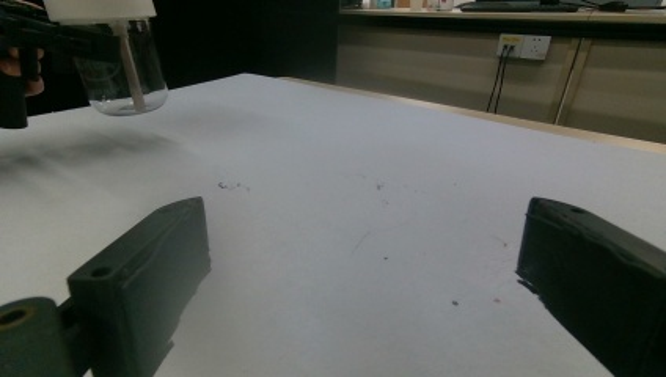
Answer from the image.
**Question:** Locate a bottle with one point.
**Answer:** (121, 66)

